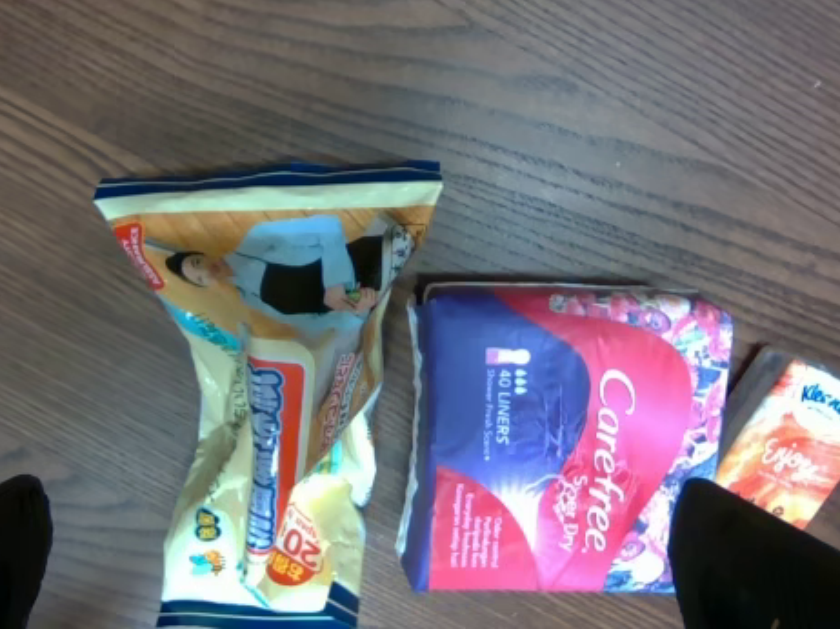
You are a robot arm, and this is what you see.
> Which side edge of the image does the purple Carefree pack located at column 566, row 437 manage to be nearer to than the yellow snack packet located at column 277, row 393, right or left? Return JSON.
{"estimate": "right"}
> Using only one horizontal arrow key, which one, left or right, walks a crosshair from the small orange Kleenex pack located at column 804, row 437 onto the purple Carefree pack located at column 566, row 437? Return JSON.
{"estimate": "left"}
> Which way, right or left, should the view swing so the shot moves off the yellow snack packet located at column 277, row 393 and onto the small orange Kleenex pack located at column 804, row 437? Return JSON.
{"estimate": "right"}
